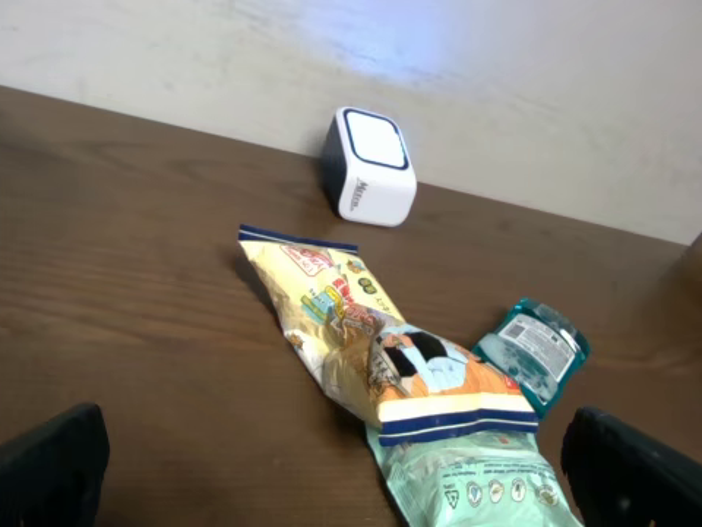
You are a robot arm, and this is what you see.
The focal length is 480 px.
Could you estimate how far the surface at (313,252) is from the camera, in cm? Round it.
approximately 38 cm
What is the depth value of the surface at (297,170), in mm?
approximately 575 mm
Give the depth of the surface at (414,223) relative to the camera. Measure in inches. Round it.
approximately 23 in
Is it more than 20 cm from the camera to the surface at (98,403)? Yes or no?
yes
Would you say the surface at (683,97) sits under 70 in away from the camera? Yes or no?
yes
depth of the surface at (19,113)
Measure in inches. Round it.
approximately 18 in
